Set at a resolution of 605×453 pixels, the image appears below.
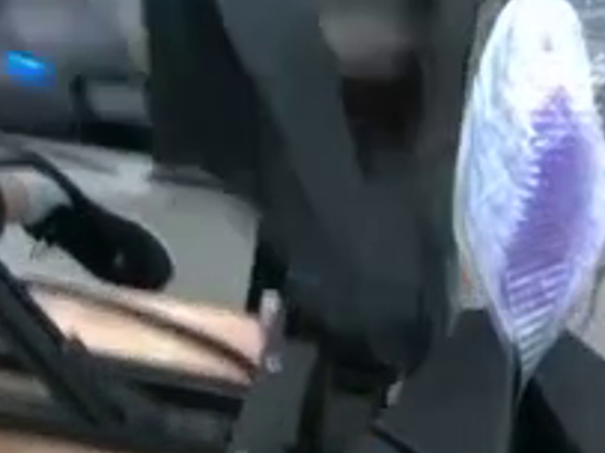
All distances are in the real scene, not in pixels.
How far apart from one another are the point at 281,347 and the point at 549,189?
563mm

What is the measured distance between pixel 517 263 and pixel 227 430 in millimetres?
500

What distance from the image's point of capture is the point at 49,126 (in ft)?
0.664

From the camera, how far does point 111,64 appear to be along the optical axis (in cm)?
19.2

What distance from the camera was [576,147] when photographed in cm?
9.5

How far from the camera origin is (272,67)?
0.536ft

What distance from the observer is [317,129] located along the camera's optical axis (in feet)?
0.518

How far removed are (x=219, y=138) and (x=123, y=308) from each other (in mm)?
546

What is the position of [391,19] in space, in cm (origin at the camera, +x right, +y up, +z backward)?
(1.8, 4.0, -18.6)

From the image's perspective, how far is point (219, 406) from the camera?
23.87 inches

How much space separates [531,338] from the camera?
0.306 ft

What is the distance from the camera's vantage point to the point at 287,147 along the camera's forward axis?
0.159m

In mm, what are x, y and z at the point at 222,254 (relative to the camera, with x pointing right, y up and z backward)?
(-205, -72, -2610)

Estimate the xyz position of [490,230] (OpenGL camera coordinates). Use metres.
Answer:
(0.020, 0.000, -0.099)

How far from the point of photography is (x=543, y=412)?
0.080 m
